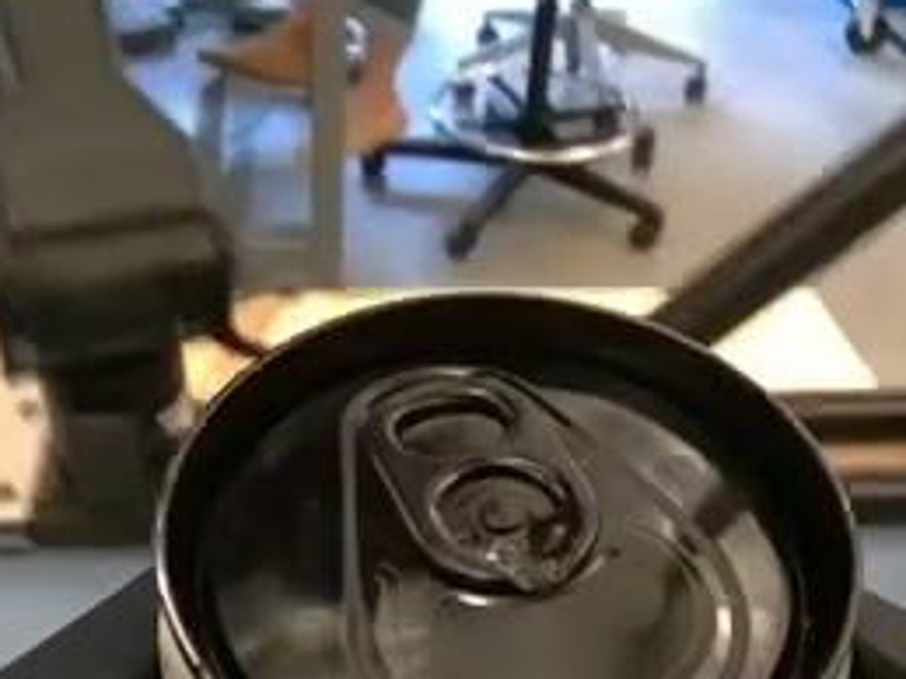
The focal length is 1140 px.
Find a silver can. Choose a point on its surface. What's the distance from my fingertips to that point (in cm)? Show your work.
Where the fingertips would meet: at (489, 622), depth ≈ 11.0 cm
Silver can: at (508, 533), depth ≈ 8.9 cm
Ahead = object depth - fingertip depth = 8.9 - 11.0 = -2.1 cm
Right of the fingertips ≈ 0.0 cm
Down from the fingertips ≈ -1.1 cm
Total distance = √(ahead² + right² + down²) = √((-2.1)² + 0.0² + (-1.1)²) = 2.4 cm
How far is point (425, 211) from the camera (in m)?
2.535
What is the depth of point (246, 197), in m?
2.340
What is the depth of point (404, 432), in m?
0.096
